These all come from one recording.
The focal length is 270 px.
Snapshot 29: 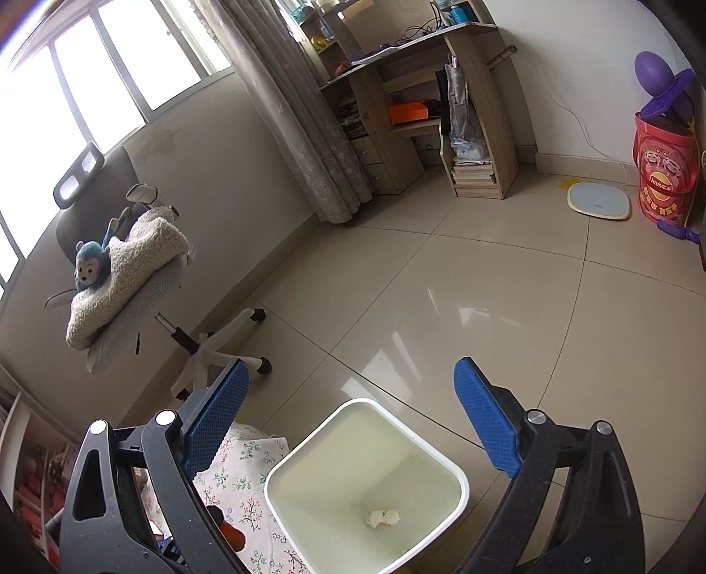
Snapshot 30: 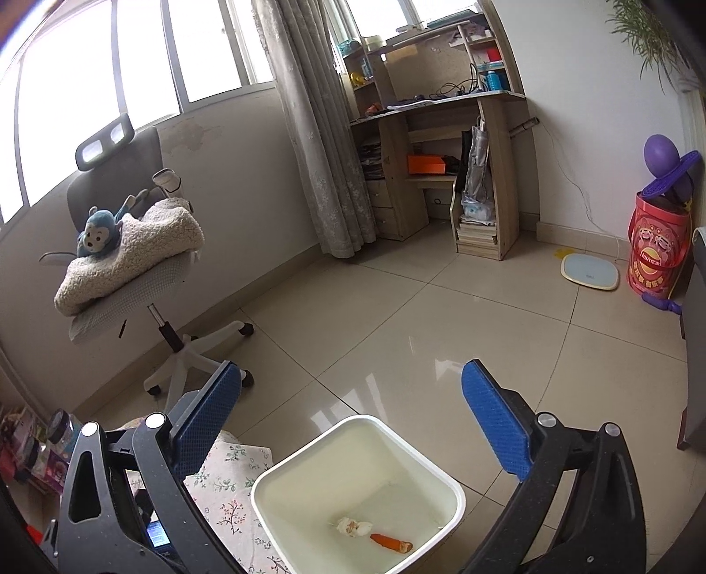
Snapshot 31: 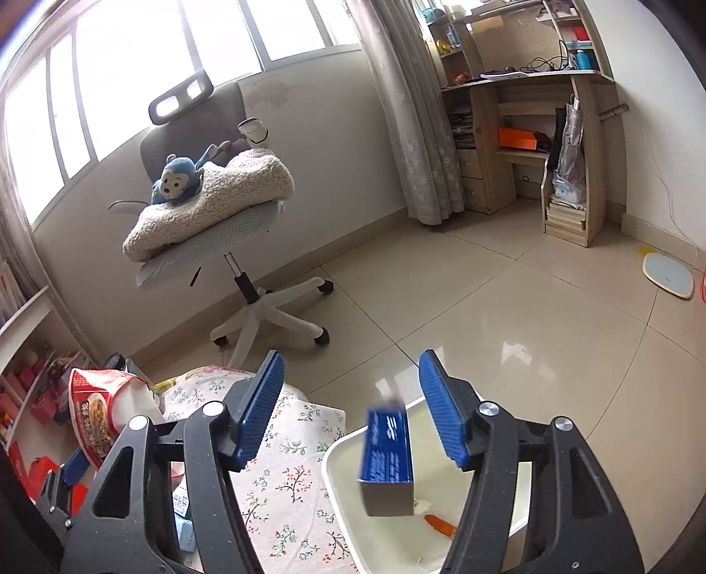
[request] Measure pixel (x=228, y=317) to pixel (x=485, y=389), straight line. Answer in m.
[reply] 1.228
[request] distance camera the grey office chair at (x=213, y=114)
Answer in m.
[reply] 0.831
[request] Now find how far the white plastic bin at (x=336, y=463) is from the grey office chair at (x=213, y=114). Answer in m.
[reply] 1.204
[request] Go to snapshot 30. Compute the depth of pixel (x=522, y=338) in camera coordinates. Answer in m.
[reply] 0.692
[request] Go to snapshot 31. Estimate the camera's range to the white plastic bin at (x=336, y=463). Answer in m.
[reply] 0.305
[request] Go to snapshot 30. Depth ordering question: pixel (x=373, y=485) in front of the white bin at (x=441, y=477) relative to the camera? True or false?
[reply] false
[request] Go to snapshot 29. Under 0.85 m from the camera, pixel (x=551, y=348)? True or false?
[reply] true
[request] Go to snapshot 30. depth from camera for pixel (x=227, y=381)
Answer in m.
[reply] 0.094
